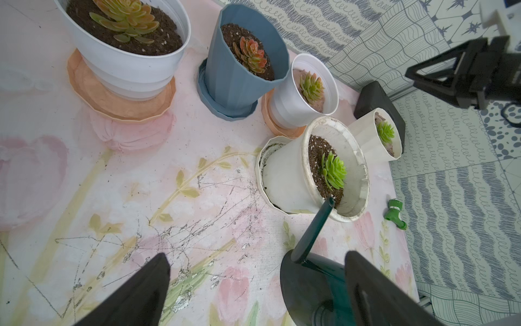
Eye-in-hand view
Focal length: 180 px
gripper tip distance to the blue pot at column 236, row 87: 26.2 centimeters
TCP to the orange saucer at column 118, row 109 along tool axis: 21.6 centimeters
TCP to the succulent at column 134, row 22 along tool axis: 19.8 centimeters
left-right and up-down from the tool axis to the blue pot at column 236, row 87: 3.4 centimeters to the left, 5.0 centimeters up
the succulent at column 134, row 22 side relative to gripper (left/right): left
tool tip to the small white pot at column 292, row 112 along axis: 30.6 centimeters
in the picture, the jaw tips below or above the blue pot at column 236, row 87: below
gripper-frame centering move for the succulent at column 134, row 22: 14.4 centimeters to the left, 12.5 centimeters up
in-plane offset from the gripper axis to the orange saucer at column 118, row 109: 21.0 centimeters to the left, 2.6 centimeters up
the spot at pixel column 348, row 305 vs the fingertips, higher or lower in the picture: lower
